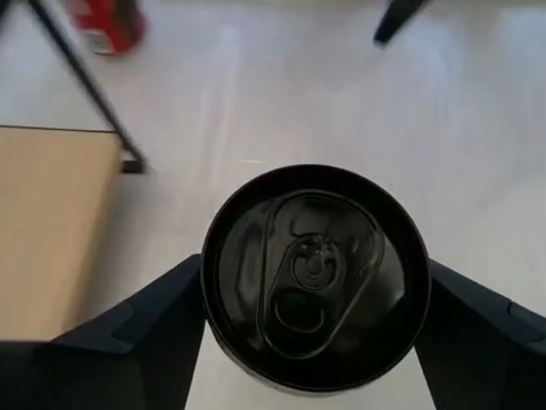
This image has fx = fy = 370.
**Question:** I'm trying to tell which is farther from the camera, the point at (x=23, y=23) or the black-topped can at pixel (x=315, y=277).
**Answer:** The point at (x=23, y=23)

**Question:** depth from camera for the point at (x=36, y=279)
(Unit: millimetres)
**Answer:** Roughly 216 millimetres

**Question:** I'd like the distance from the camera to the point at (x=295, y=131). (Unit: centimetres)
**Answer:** Roughly 31.0 centimetres

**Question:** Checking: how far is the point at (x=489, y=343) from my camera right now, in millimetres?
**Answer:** Roughly 66 millimetres

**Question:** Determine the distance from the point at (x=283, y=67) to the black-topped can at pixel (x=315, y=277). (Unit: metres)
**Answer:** Roughly 0.286 metres

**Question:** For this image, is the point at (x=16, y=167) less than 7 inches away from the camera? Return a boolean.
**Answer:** False

